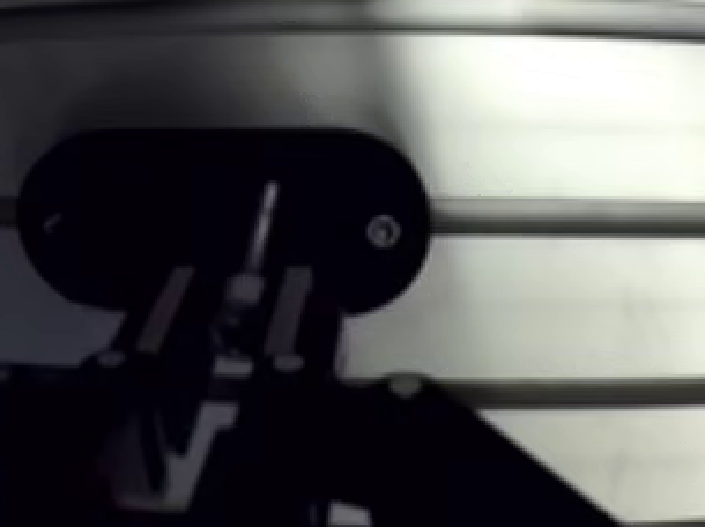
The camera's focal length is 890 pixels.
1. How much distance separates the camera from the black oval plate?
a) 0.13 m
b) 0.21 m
b
